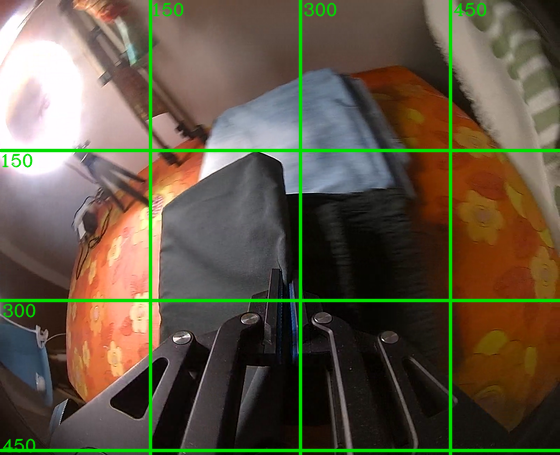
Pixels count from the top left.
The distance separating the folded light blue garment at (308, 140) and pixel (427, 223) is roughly 17 cm.
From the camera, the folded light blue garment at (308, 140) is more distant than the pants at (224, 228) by 8 cm.
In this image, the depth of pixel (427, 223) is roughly 20 cm.
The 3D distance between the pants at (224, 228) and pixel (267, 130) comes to 18 cm.
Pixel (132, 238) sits 37 cm from the camera.
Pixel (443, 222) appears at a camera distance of 19 cm.
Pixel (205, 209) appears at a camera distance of 18 cm.
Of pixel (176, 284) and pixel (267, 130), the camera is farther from pixel (267, 130).
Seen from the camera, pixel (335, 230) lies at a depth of 15 cm.
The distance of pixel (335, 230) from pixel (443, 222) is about 14 cm.
